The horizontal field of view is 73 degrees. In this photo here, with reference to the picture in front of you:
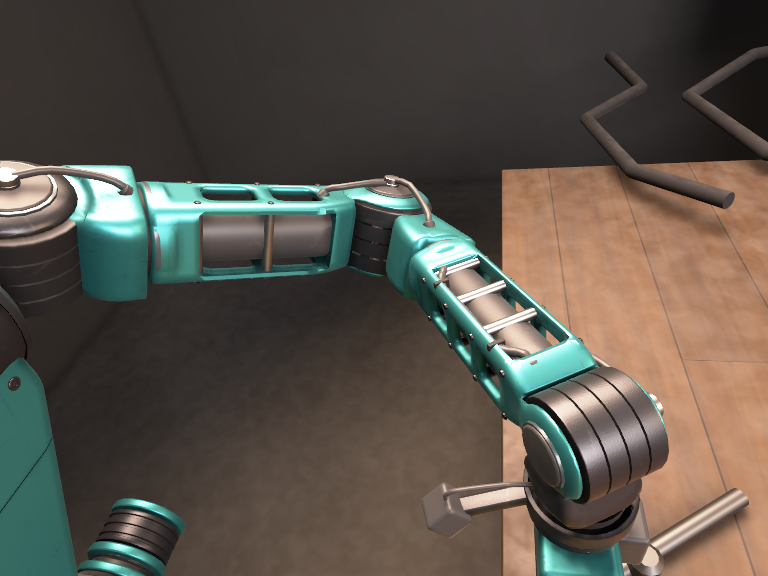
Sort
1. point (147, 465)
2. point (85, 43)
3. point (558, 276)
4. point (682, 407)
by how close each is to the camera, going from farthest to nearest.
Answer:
1. point (85, 43)
2. point (147, 465)
3. point (558, 276)
4. point (682, 407)

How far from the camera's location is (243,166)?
2699 mm

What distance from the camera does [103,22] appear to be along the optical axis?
6.768 ft

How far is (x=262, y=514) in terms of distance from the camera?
136.4 cm

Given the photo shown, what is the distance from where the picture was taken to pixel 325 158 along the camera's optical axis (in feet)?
8.486

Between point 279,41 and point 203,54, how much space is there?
0.375m

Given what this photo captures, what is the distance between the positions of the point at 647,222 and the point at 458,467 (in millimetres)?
799

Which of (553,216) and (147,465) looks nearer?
(553,216)

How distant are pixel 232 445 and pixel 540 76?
185.4cm

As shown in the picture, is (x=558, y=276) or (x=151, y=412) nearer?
(x=558, y=276)

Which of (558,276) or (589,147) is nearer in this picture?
(558,276)

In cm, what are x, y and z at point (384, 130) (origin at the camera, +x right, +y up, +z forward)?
(0.2, 74.1, 243.6)

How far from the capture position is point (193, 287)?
217.2 centimetres

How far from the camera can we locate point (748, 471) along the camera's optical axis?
581 mm

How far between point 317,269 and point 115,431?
1.485m

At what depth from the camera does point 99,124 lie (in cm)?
204.7

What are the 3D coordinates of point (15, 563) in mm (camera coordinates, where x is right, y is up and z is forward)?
(-232, -174, 326)

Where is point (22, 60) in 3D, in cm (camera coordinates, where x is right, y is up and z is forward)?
(-119.7, 75.3, 171.4)

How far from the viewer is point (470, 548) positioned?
4.032 feet

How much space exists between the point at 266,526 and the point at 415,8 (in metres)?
1.933

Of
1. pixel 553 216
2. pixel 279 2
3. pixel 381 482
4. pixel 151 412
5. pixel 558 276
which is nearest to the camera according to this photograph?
pixel 558 276

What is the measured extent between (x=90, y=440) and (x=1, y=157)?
37.04 inches

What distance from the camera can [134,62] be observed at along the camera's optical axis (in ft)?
7.349
